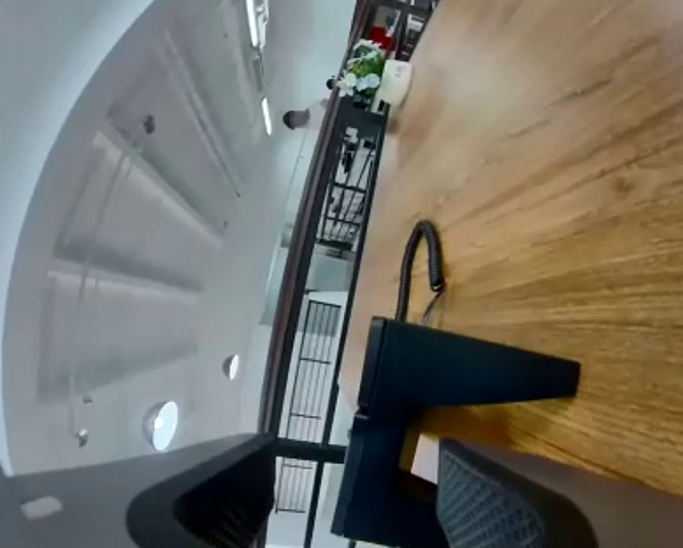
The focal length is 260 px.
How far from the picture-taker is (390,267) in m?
0.467

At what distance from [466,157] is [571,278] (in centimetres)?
19.9

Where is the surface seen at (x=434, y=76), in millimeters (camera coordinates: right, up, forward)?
(170, 380, 437)

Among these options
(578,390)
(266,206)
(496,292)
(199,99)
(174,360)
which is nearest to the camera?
(578,390)

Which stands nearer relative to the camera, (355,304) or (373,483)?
(373,483)

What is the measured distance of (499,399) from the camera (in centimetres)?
10.2

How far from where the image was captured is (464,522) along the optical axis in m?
0.051

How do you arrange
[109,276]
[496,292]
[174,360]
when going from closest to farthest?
[496,292] → [109,276] → [174,360]

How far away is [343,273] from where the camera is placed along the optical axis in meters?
6.124

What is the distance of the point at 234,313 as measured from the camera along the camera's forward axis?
5726mm

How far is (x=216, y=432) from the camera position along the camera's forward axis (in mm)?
4862

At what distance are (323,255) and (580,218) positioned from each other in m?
5.997

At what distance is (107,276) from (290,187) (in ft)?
12.465

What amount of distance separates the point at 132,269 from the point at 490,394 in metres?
4.445

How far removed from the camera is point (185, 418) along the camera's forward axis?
186.72 inches

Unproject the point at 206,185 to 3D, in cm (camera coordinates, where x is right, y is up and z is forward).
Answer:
(-257.2, 173.2, 477.7)

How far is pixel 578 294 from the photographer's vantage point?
108 millimetres

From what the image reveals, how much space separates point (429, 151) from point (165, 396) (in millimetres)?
5690

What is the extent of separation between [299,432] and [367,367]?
6418 millimetres

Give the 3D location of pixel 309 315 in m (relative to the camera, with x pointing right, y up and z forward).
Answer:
(-0.725, -0.931, 5.976)

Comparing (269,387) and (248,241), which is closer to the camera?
(269,387)

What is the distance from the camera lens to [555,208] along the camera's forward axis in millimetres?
133

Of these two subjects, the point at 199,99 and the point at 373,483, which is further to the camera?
the point at 199,99
